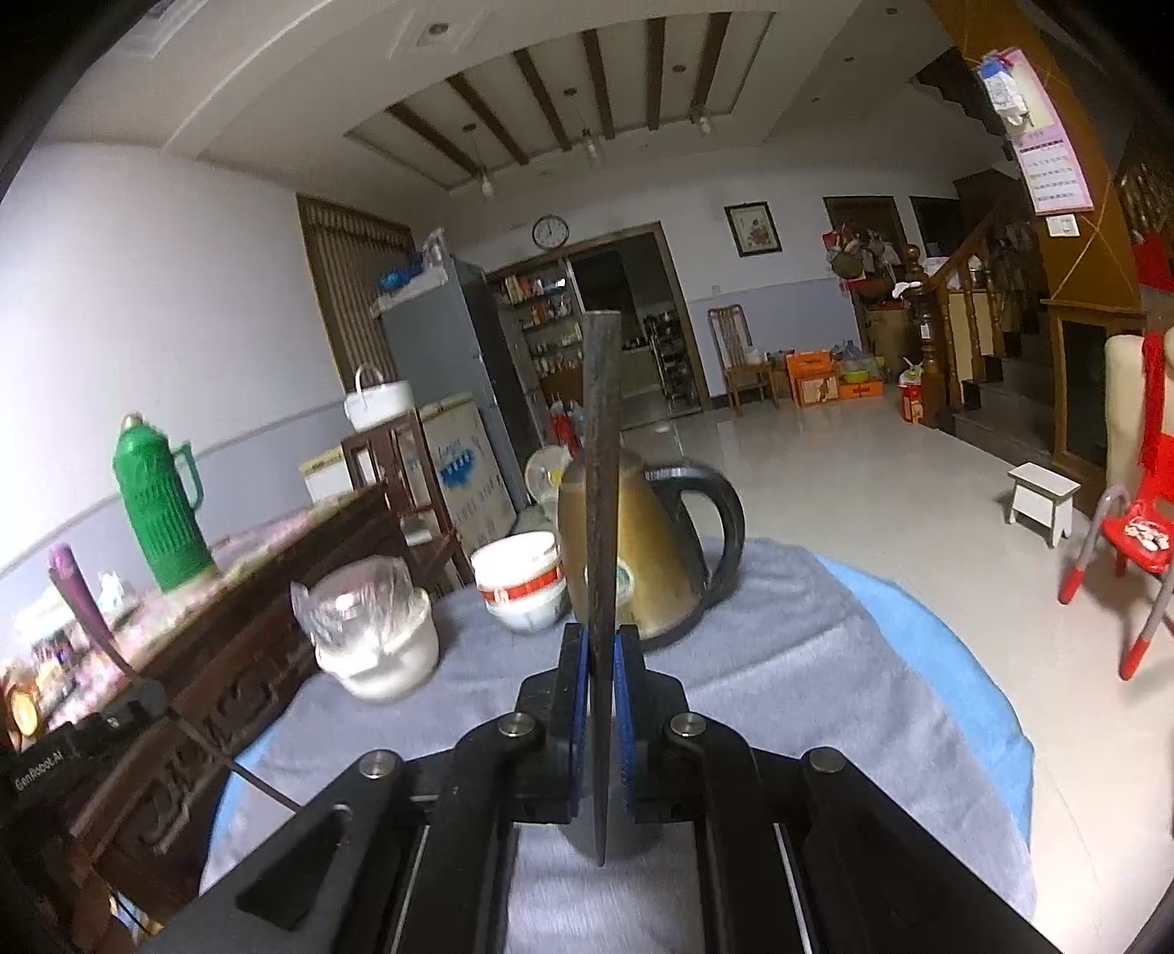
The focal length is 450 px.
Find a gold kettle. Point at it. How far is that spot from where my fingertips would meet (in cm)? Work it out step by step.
Where the fingertips would meet: at (597, 641), depth ~ 12.9 cm
Gold kettle: at (666, 584), depth ~ 46.1 cm
Ahead = object depth - fingertip depth = 46.1 - 12.9 = 33.2 cm
Right of the fingertips ~ 7.4 cm
Down from the fingertips ~ 3.3 cm
Total distance = sqrt(ahead**2 + right**2 + down**2) = sqrt(33.2**2 + 7.4**2 + 3.3**2) = 34.2 cm
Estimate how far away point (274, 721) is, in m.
0.514
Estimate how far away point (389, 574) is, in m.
0.535
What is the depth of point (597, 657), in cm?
11.0
